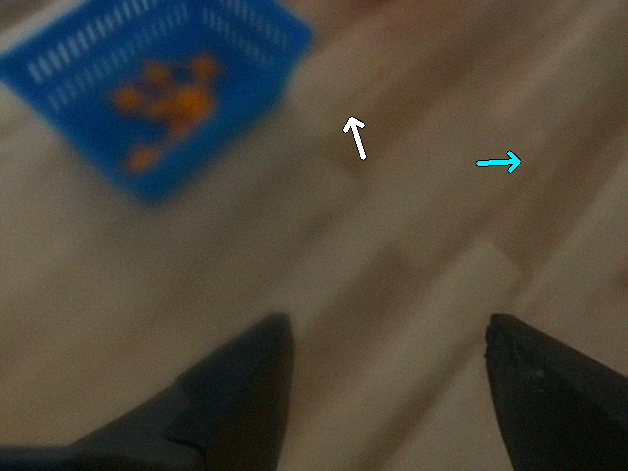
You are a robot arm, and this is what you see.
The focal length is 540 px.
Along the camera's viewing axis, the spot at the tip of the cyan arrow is fifteen inches out.
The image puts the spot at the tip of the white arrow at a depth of fifteen inches.
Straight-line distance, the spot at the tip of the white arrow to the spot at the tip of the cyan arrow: five inches.
